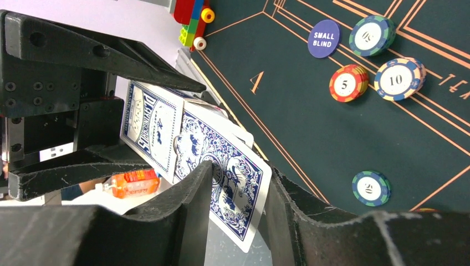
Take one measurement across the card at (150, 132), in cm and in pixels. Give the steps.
Actual span ≈ 6.3 cm
Endpoints: (146, 161), (157, 85)
Apparent span = √((157 − 146)² + (161 − 85)²) = 77 px
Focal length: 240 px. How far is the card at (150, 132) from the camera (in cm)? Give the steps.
Distance = focal length × actual span ÷ apparent span = 240 × 6.3 ÷ 77 = 19.6 cm
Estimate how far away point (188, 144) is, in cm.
16.1
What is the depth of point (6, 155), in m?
0.155
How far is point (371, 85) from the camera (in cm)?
26.9
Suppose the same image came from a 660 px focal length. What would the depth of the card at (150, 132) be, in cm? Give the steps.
Distance = focal length × actual span ÷ apparent span = 660 × 6.3 ÷ 77 = 54.0 cm
